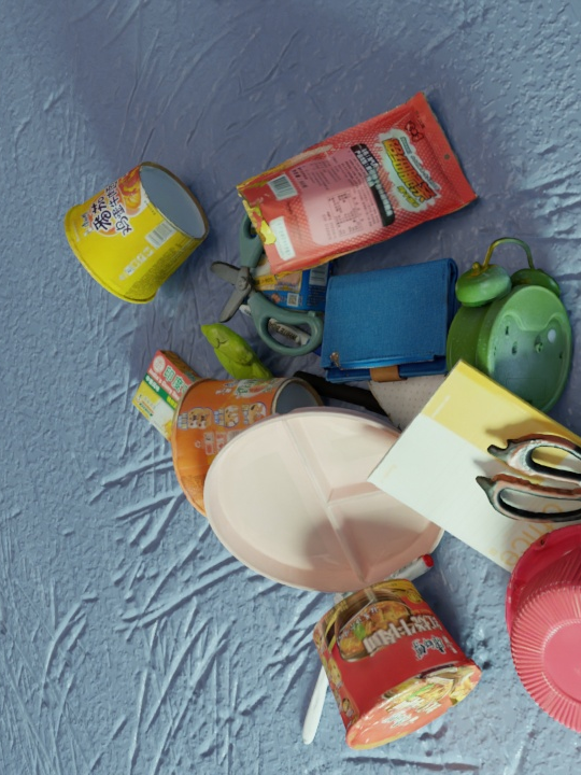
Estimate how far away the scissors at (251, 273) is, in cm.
99.8
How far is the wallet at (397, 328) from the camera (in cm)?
89.8
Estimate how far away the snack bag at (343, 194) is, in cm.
93.9
